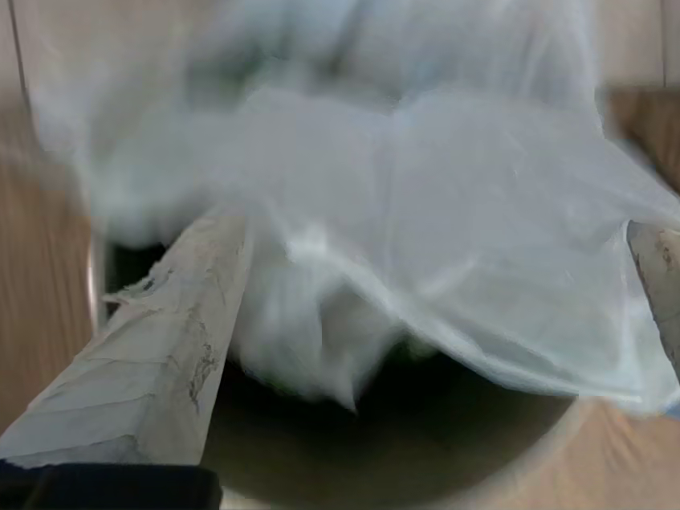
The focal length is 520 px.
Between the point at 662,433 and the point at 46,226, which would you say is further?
the point at 662,433

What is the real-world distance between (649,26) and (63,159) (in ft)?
1.872

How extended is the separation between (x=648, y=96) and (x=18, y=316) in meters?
0.623

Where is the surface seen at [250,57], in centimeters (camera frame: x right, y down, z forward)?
(-7.3, -16.5, 44.1)

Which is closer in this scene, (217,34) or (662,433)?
(217,34)

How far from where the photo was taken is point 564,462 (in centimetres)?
54.9

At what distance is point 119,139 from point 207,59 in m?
0.096

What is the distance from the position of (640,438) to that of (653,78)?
0.407 m

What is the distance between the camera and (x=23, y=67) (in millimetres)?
418

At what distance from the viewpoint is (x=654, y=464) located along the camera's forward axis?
570 millimetres

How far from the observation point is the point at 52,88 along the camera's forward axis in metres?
0.422

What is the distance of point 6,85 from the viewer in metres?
0.417

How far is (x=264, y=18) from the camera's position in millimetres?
441

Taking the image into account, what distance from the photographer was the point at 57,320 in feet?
1.442

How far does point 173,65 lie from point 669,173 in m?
0.510

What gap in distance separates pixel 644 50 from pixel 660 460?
0.470 m

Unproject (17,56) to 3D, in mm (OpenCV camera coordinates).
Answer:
(-241, -150, 417)

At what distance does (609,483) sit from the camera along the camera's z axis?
561mm

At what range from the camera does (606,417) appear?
555 mm

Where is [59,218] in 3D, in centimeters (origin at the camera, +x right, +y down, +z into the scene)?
(-21.8, -2.9, 43.2)
